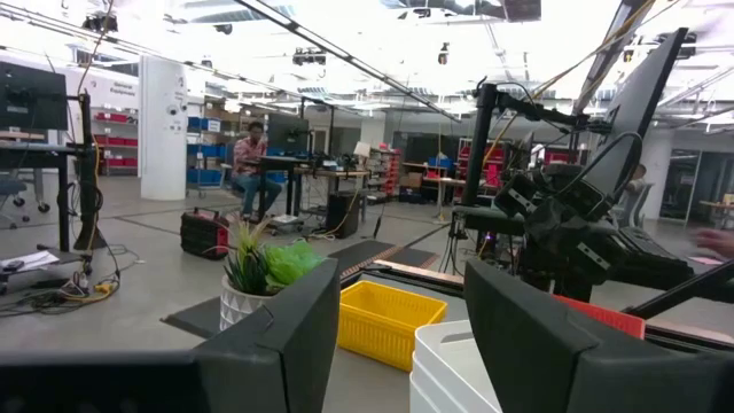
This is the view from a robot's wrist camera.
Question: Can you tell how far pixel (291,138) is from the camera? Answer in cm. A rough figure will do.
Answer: 460 cm.

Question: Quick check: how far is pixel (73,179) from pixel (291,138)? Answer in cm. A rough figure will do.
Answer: 224 cm.

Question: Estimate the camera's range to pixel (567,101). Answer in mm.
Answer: 4995 mm.

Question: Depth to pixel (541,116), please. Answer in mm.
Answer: 1268 mm.

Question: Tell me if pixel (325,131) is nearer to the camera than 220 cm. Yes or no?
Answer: No.

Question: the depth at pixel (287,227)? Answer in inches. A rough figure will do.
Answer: 185 in.

